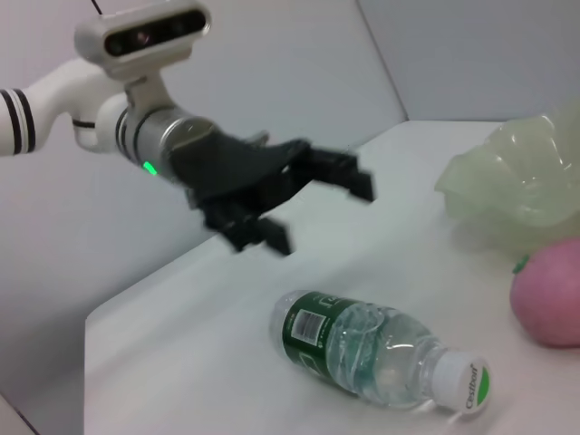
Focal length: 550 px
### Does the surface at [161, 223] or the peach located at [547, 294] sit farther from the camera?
surface at [161, 223]

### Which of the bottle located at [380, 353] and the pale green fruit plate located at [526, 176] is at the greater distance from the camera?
pale green fruit plate

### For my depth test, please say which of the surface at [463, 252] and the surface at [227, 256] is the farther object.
surface at [227, 256]

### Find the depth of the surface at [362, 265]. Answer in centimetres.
54.6

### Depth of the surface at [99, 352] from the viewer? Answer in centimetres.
65.9

